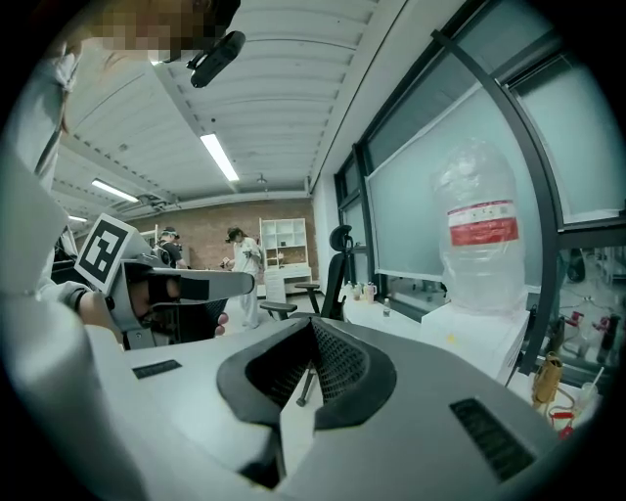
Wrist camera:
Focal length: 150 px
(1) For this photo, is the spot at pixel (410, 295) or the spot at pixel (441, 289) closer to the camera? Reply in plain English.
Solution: Looking at the spot at pixel (410, 295) and the spot at pixel (441, 289), what sits nearer the lens is the spot at pixel (441, 289).
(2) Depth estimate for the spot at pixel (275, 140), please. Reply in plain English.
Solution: The distance from the camera to the spot at pixel (275, 140) is 1.98 m.
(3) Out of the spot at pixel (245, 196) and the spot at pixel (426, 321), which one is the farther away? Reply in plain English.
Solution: In this photo, of the spot at pixel (245, 196) and the spot at pixel (426, 321), the more distant one is the spot at pixel (245, 196).
